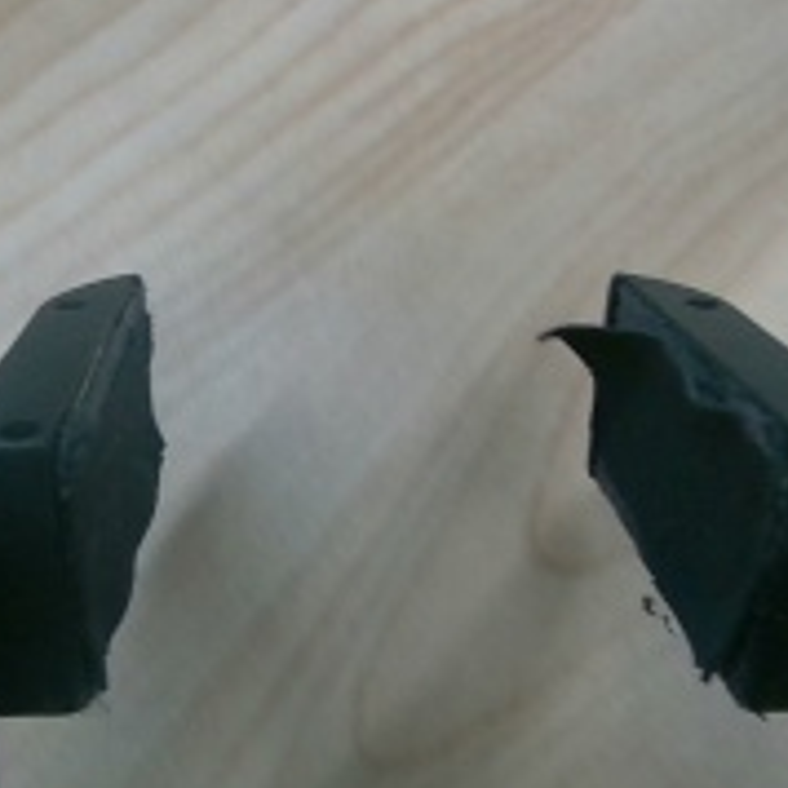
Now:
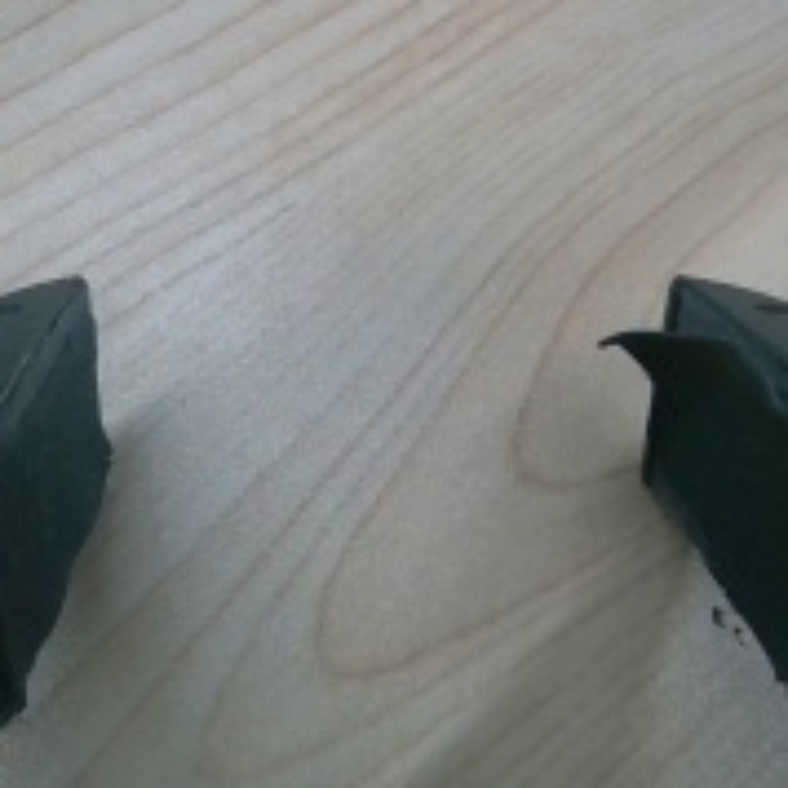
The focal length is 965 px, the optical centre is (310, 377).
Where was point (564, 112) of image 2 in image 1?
[560, 184]
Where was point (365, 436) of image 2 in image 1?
[387, 529]
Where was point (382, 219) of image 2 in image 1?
[390, 308]
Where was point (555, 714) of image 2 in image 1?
out of view
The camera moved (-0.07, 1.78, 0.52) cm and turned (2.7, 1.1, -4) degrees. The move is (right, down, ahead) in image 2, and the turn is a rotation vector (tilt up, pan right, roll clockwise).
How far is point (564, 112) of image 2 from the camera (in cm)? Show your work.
Same point in image 1: (560, 184)
Lens distortion: small
Without the rotation = (560, 184) rotated by (-2.7, -1.1, 4) degrees = (550, 249)
Shift in y = 249 - 112 = 137 px
Pixels from centre = 249 - 377 = -128 px
Depth = (focal length * move down - pixels from centre * move ahead) / shift = (965 * 1.78 - (-128) * 0.52) / 137 = (1717.7 - (-66.56)) / 137 = 1784.26 / 137 = 13.0 cm
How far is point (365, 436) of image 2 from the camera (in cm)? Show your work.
Same point in image 1: (387, 529)
Lens distortion: small
Without the rotation = (387, 529) rotated by (-2.7, -1.1, 4) degrees = (357, 580)
Shift in y = 580 - 436 = 144 px
Pixels from centre = 580 - 377 = 203 px
Depth = (focal length * move down - pixels from centre * move ahead) / shift = (965 * 1.78 - 203 * 0.52) / 144 = (1717.7 - 105.56) / 144 = 1612.14 / 144 = 11.2 cm
